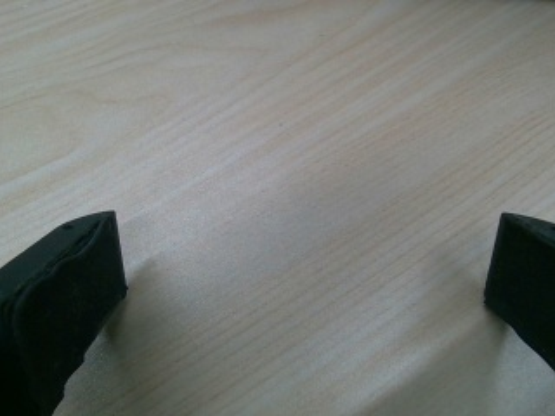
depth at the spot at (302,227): 10.5 cm
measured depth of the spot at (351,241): 10.3 cm
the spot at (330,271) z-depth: 10.0 cm
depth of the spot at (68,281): 6.6 cm
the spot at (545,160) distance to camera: 11.5 cm
